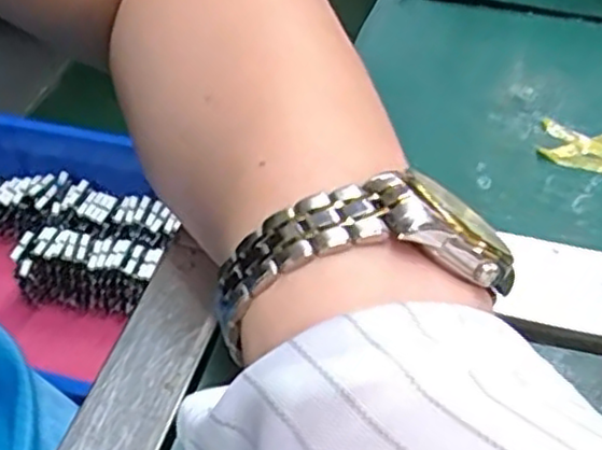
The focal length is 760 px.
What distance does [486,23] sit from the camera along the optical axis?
31.1cm

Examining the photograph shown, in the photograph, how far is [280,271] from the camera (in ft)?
0.479

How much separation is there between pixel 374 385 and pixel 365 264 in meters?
0.032

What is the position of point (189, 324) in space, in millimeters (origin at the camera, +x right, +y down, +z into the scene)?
(-31, 28, 211)

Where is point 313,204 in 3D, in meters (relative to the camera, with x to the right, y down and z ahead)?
(0.003, -0.004, 0.154)

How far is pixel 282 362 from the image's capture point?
0.128m

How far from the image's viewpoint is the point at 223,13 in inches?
9.83

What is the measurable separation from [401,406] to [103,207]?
1.121m

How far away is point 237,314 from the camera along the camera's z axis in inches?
5.96

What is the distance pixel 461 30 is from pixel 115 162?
959mm

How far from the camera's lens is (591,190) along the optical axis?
0.242 meters

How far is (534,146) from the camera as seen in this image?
0.257m

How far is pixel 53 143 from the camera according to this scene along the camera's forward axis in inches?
48.74

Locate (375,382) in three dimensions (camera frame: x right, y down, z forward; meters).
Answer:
(0.012, 0.025, 0.119)

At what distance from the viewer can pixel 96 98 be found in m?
1.617

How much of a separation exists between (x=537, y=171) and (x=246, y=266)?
133mm

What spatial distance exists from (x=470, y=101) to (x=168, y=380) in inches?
5.90

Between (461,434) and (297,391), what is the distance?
28mm
